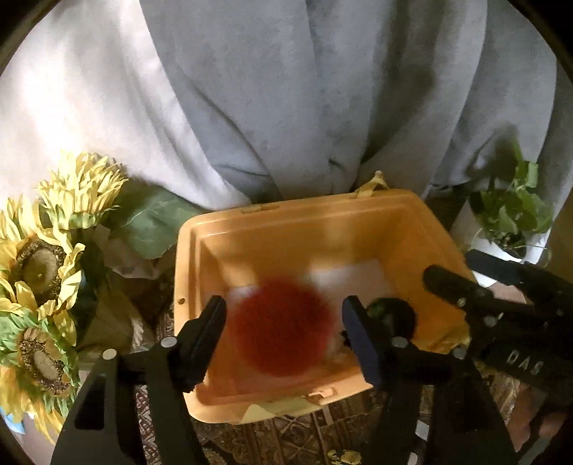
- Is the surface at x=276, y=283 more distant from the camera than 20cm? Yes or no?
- yes
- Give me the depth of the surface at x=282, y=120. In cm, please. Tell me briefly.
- That's 17.2cm.
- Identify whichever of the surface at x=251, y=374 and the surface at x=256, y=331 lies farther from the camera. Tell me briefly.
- The surface at x=256, y=331 is further.
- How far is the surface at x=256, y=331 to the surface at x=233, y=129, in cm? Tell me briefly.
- I get 26.3cm.
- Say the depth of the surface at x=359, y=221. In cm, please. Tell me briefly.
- I'd estimate 26.1cm.
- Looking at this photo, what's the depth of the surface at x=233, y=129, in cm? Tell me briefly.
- Maybe 23.9cm.
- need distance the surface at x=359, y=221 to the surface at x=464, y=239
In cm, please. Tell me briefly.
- Somewhere around 16.6cm.
